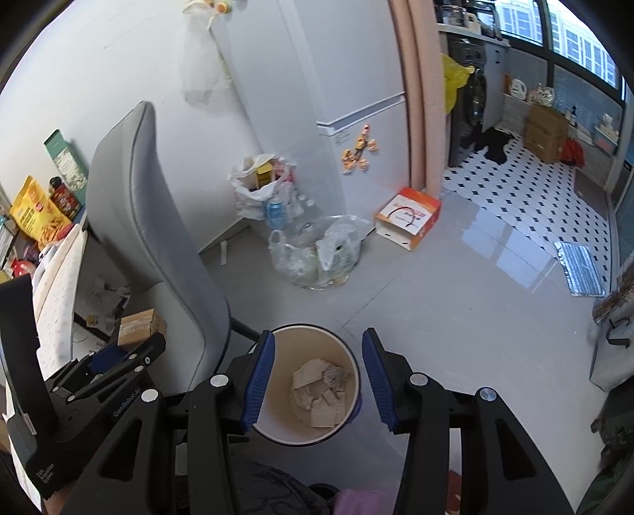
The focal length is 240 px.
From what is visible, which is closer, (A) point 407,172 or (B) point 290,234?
(B) point 290,234

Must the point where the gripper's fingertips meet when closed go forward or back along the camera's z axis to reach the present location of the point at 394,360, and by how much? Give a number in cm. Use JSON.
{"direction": "back", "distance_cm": 3.7}

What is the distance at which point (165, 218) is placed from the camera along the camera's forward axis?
1.095 ft

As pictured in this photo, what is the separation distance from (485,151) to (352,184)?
1.36m

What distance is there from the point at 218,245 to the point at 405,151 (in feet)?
3.55

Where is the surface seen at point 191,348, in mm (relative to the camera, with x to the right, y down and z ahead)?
(-285, 173, 480)

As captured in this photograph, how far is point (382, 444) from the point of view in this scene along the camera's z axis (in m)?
0.61

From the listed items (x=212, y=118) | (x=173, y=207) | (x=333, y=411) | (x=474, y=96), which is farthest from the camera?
(x=474, y=96)

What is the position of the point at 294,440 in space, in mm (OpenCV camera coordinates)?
(-43, 319, 378)

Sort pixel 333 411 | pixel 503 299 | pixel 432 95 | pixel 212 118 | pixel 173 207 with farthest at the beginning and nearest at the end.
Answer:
1. pixel 212 118
2. pixel 503 299
3. pixel 432 95
4. pixel 333 411
5. pixel 173 207

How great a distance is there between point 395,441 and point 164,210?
2.826ft

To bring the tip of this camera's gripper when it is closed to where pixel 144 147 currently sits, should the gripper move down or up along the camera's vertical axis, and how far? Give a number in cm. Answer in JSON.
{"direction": "up", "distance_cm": 22.6}

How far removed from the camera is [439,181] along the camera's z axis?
38.17 inches

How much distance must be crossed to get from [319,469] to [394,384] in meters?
0.80

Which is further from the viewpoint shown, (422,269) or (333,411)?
(422,269)

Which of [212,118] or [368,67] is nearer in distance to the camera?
[368,67]

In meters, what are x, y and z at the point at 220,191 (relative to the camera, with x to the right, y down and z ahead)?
(-0.488, -0.407, 1.111)

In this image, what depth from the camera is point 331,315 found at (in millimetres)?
928

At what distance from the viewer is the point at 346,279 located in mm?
1003

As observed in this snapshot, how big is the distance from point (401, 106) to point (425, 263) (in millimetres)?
670

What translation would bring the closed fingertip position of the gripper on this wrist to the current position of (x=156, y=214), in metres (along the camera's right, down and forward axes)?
(-0.247, -0.124, 0.177)

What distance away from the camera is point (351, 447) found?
632mm

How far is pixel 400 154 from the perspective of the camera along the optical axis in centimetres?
93.3

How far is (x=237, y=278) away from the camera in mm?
1137

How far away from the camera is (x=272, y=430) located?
0.41 metres

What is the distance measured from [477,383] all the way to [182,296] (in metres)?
0.90

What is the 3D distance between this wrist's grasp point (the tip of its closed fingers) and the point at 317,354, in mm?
487
